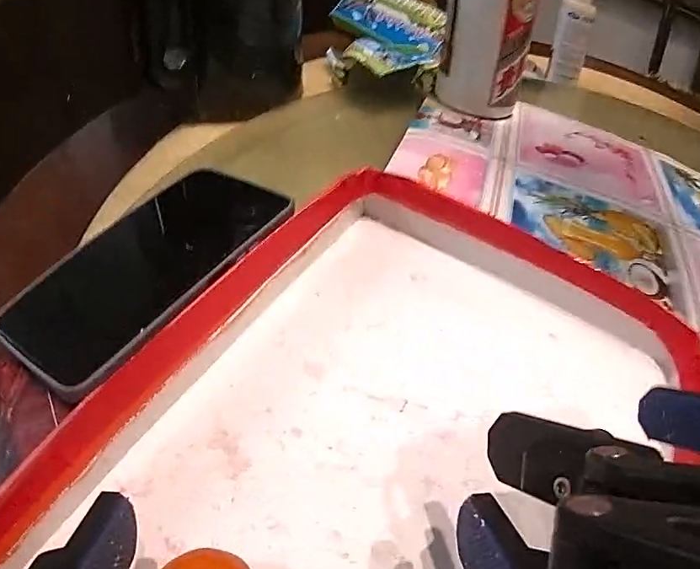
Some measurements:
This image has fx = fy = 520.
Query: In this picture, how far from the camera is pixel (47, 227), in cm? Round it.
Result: 34 centimeters.
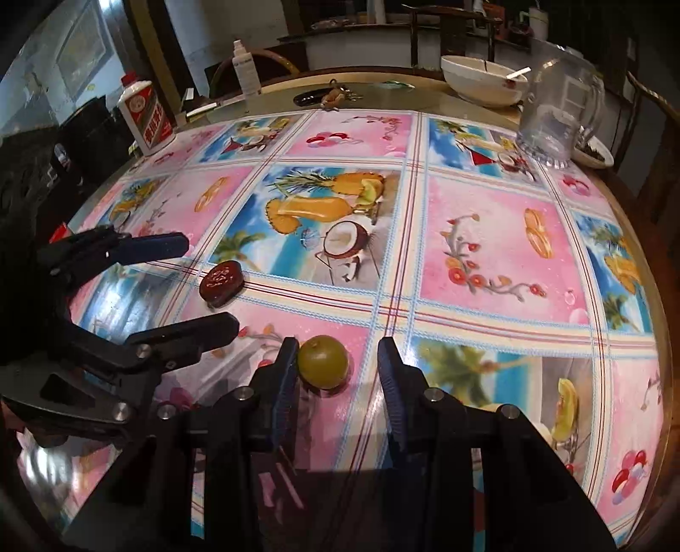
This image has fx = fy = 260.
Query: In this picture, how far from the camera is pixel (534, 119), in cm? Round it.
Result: 19 centimeters.
